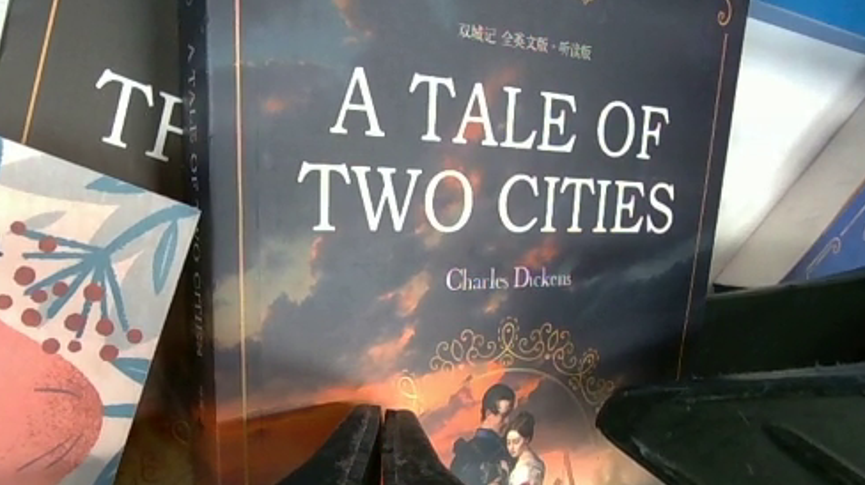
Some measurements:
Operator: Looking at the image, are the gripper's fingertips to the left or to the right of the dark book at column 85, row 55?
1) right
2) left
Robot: 1)
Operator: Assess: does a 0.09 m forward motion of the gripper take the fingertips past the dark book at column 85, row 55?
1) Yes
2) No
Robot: 1)
